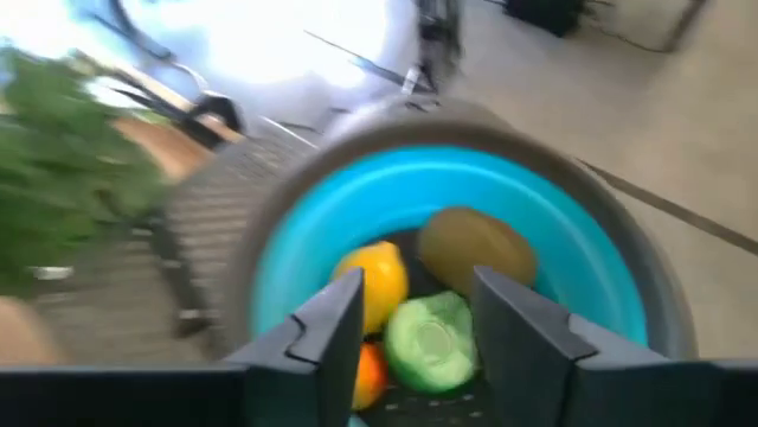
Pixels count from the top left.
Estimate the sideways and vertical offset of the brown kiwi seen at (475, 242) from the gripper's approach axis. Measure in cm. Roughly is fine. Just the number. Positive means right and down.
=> (4, 4)
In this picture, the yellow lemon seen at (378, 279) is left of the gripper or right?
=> left
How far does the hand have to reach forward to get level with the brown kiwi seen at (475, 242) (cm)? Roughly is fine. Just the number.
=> 10
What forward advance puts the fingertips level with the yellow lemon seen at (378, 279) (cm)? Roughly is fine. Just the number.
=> 9
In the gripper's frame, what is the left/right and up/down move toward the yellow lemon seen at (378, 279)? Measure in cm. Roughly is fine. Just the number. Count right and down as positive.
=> (-2, 5)
